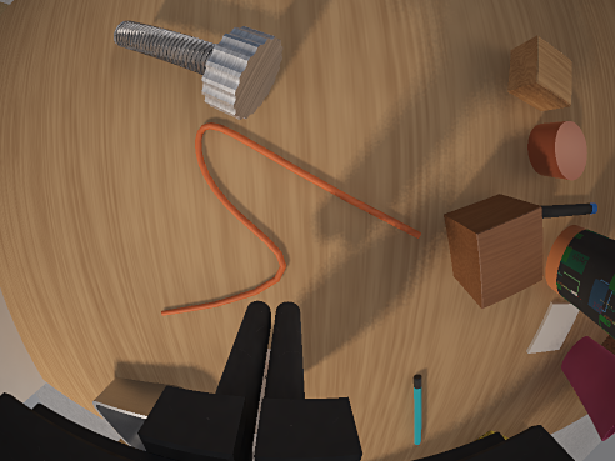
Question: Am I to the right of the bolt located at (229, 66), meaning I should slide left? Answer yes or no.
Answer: Yes.

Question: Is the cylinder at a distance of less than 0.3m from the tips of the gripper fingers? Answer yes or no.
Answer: Yes.

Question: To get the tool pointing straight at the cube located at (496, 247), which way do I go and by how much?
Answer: 0.111m to the right; 0.042m up.

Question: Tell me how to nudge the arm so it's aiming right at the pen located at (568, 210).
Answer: 0.211m to the right; 0.059m up.

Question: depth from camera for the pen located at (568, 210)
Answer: About 0.124m.

